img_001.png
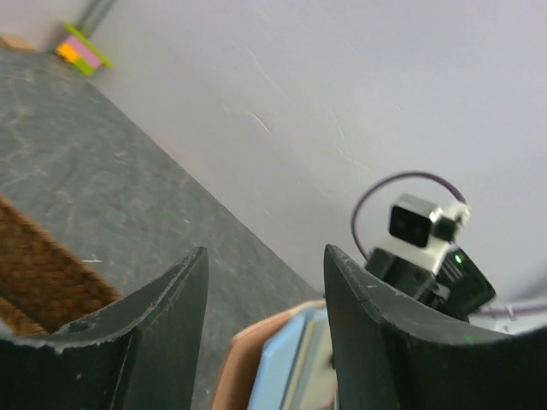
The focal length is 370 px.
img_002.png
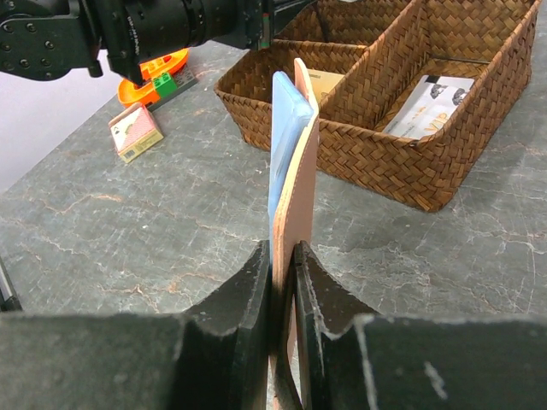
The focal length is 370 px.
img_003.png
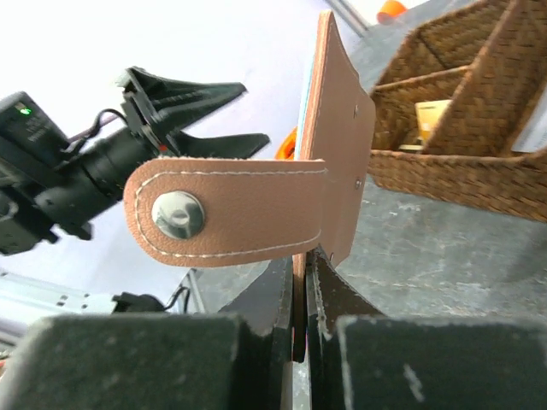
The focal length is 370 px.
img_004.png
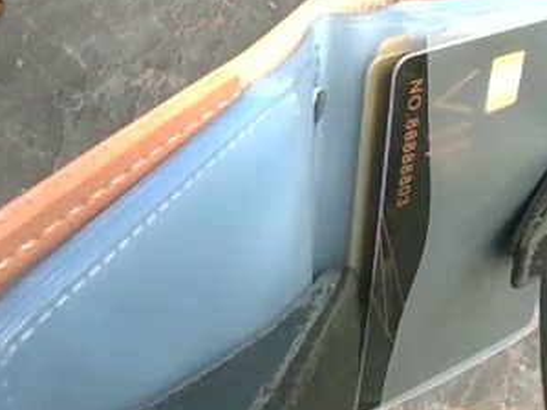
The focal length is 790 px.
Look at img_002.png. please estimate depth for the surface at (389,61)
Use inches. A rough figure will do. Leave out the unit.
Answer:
14
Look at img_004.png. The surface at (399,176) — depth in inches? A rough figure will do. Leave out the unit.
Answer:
5
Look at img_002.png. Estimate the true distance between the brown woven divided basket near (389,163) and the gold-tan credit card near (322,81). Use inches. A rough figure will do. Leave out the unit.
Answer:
6
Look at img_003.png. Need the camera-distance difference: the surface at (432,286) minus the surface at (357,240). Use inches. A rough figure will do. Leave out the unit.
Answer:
-5
